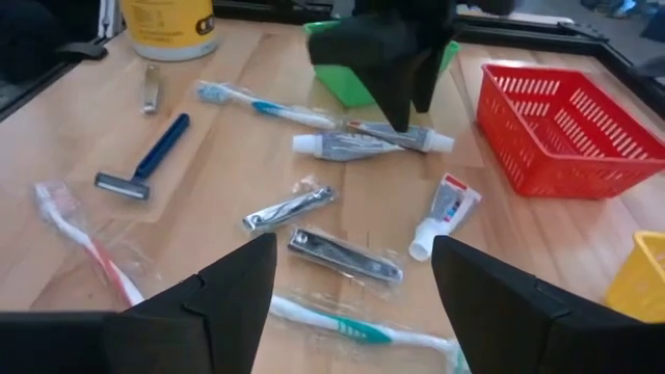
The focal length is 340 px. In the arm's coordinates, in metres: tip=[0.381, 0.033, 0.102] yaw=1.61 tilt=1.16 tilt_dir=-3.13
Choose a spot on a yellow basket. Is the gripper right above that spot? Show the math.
Yellow basket: at (636, 292)
Where the gripper would land: (335, 367)
Gap right in the image ≈ 0.176 m
Gap up in the image ≈ 0.034 m
Image right, in the arm's axes = (cos(yaw), sin(yaw)) = (cos(1.61), sin(1.61)) = (-0.039, 0.999)
Image up, in the arm's axes = (-sin(yaw), cos(yaw)) = (-0.999, -0.039)
Move = gap right · image right + gap up · image up = 0.176 · (-0.039, 0.999) + 0.034 · (-0.999, -0.039) = (-0.041, 0.174) m
New position = tip + move = (0.381, 0.033) + (-0.041, 0.174) = (0.340, 0.207) m
Length of the move = √((-0.041)² + 0.174²) = 0.179 m
Lined up (within 0.02 m)? 0.179 ≥ 0.02, so no
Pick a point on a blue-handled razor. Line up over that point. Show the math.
Blue-handled razor: at (132, 188)
Where the gripper would land: (335, 367)
Gap right in the image ≈ -0.155 m
Gap up in the image ≈ 0.118 m
Image right, in the arm's axes = (cos(yaw), sin(yaw)) = (cos(1.61), sin(1.61)) = (-0.039, 0.999)
Image up, in the arm's axes = (-sin(yaw), cos(yaw)) = (-0.999, -0.039)
Move = gap right · image right + gap up · image up = -0.155 · (-0.039, 0.999) + 0.118 · (-0.999, -0.039) = (-0.112, -0.159) m
New position = tip + move = (0.381, 0.033) + (-0.112, -0.159) = (0.269, -0.126) m
Length of the move = √((-0.112)² + (-0.159)²) = 0.194 m
Lined up already (within 0.02 m)? 0.194 ≥ 0.02, so no
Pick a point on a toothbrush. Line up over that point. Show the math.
Toothbrush: at (52, 203)
Where the gripper would land: (335, 367)
Gap right in the image ≈ -0.207 m
Gap up in the image ≈ 0.102 m
Image right, in the arm's axes = (cos(yaw), sin(yaw)) = (cos(1.61), sin(1.61)) = (-0.039, 0.999)
Image up, in the arm's axes = (-sin(yaw), cos(yaw)) = (-0.999, -0.039)
Move = gap right · image right + gap up · image up = -0.207 · (-0.039, 0.999) + 0.102 · (-0.999, -0.039) = (-0.094, -0.211) m
New position = tip + move = (0.381, 0.033) + (-0.094, -0.211) = (0.287, -0.178) m
Length of the move = √((-0.094)² + (-0.211)²) = 0.231 m
Lined up already (within 0.02 m)? 0.231 ≥ 0.02, so no
